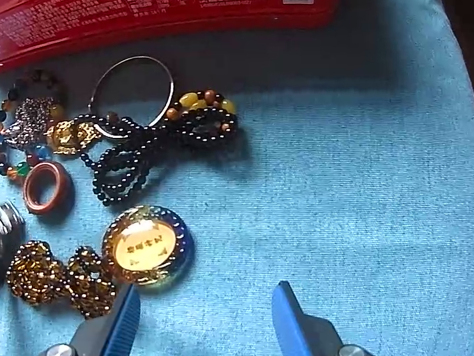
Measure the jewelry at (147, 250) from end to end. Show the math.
True span: about 3.5 cm
Edge pixels: (147, 205), (147, 284)
Span in pixels = 284 - 205 = 79 px
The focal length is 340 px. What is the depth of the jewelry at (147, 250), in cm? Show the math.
Depth = focal length * true span / span in pixels = 340 * 3.5 / 79 = 15.1 cm
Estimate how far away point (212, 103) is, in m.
0.142
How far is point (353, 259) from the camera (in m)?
0.129
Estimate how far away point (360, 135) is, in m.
0.138
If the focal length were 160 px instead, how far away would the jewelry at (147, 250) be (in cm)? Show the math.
Depth = focal length * true span / span in pixels = 160 * 3.5 / 79 = 7.1 cm
